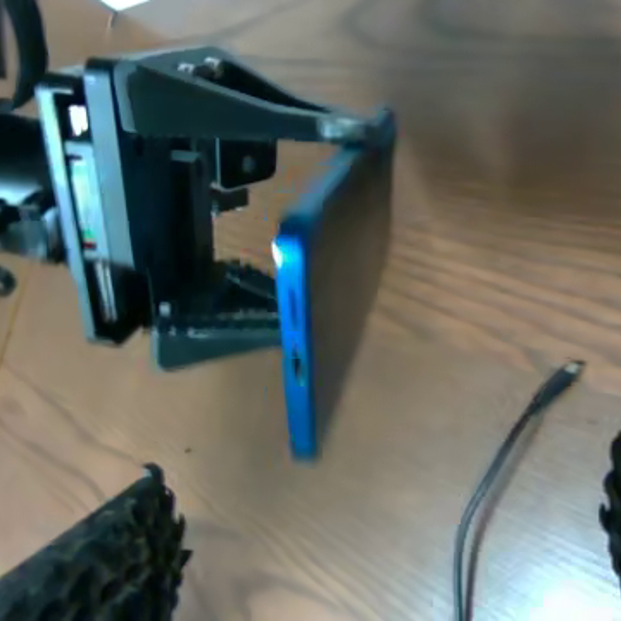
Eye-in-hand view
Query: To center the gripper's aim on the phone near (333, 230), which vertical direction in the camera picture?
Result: Up
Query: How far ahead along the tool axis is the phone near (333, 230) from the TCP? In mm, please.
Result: 66 mm
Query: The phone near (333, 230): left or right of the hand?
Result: Left
